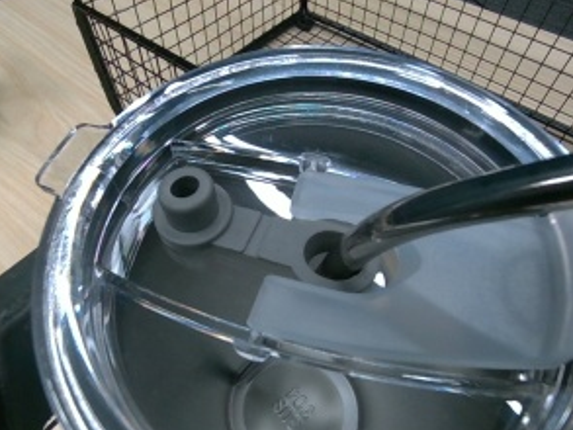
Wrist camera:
does the point at (49, 143) sit closer to the lens than the point at (495, 77) does
Write 1 for yes and 0 for no. -> 1
does the point at (73, 110) sit closer to the lens than the point at (470, 40) does
Write 1 for yes and 0 for no. -> 1
Let me know the depth of the point at (329, 22). -> The camera is 37.1 centimeters from the point at (329, 22).
camera to the point at (366, 40) distance pls -> Close to 35.9 centimeters.
Tell me how far into the scene the point at (382, 8) sits, measured from the camera. -> 39.9 centimeters, roughly.
distance the point at (366, 40) and the point at (73, 110) -> ~24.3 centimeters
How far do you reckon the point at (382, 8) is from the point at (470, 40)? -> My estimate is 8.7 centimeters.
